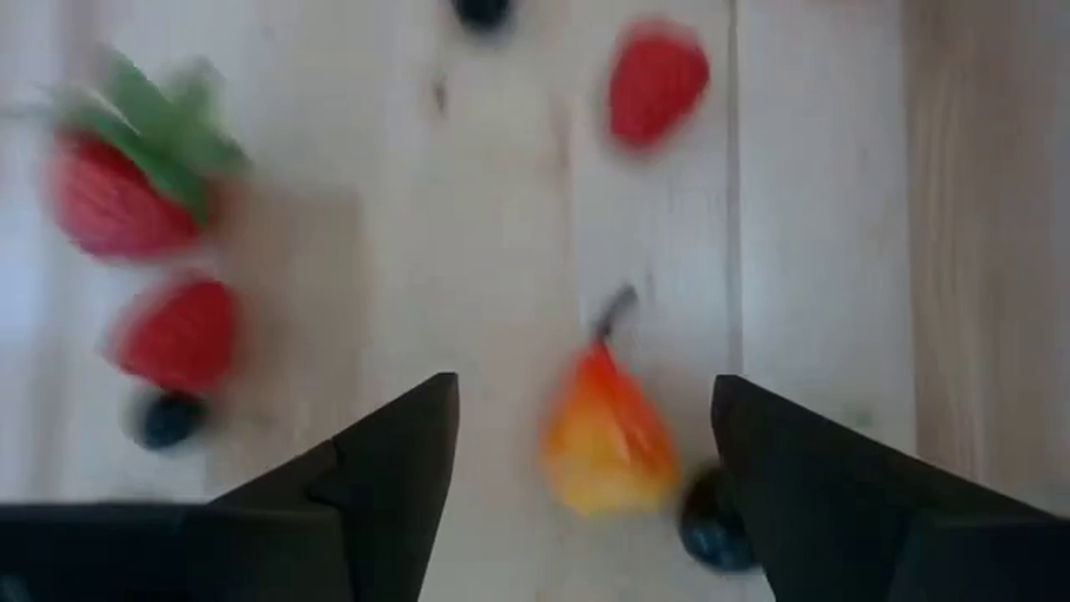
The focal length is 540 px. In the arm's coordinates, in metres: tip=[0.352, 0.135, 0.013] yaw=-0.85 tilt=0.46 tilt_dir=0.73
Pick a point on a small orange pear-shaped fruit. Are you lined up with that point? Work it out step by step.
Small orange pear-shaped fruit: pixel (606, 442)
Spot straight below the gripper: (585, 393)
Error right in the image ≈ 0.003 m
Error up in the image ≈ -0.010 m
Image right, in the arm's axes = (cos(yaw), sin(yaw)) = (cos(-0.85), sin(-0.85)) = (0.660, -0.751)
Image up, in the arm's axes = (-sin(yaw), cos(yaw)) = (0.751, 0.660)
Move = error right × image right + error up × image up = 0.003 × (0.660, -0.751) + (-0.010) × (0.751, 0.660) = (-0.006, -0.009) m
Target = tip + move = (0.352, 0.135) + (-0.006, -0.009) = (0.346, 0.126) m
Distance to move = √((-0.006)² + (-0.009)²) = 0.011 m
Lined up (within 0.02 m)? 0.011 < 0.02, so yes
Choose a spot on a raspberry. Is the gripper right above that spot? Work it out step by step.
Raspberry: pixel (657, 82)
Spot straight below the gripper: (585, 393)
Error right in the image ≈ 0.018 m
Error up in the image ≈ 0.073 m
Image right, in the arm's axes = (cos(yaw), sin(yaw)) = (cos(-0.85), sin(-0.85)) = (0.660, -0.751)
Image up, in the arm's axes = (-sin(yaw), cos(yaw)) = (0.751, 0.660)
Move = error right × image right + error up × image up = 0.018 × (0.660, -0.751) + 0.073 × (0.751, 0.660) = (0.067, 0.035) m
Target = tip + move = (0.352, 0.135) + (0.067, 0.035) = (0.419, 0.170) m
Distance to move = √(0.067² + 0.035²) = 0.076 m
Lined up (within 0.02 m)? 0.076 ≥ 0.02, so no
